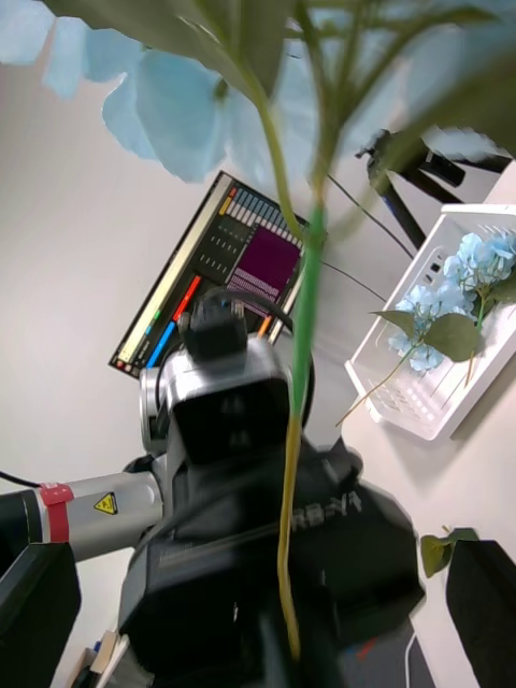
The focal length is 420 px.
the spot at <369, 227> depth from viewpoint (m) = 2.26
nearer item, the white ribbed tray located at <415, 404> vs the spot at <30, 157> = white ribbed tray located at <415, 404>
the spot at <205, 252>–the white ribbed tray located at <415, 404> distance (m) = 1.57
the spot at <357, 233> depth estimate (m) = 2.27
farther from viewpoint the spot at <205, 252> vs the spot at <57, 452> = spot at <57, 452>
